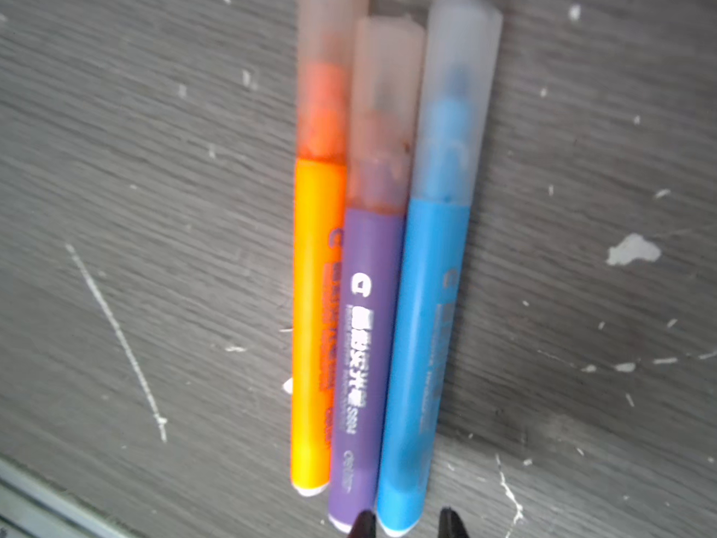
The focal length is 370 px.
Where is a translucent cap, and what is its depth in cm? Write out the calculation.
Pixel: (464, 19)
Edge pixels: (421, 94), (488, 103)
Size in the image = sqrt((488 - 421)^2 + (103 - 94)^2) = 68 px
Physical size ≈ 1.4 cm
Depth = focal length * physical size / size in the image = 370 * 1.4 / 68 = 7.6 cm
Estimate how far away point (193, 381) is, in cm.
13.8
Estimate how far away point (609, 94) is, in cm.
7.9
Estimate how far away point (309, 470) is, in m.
0.117
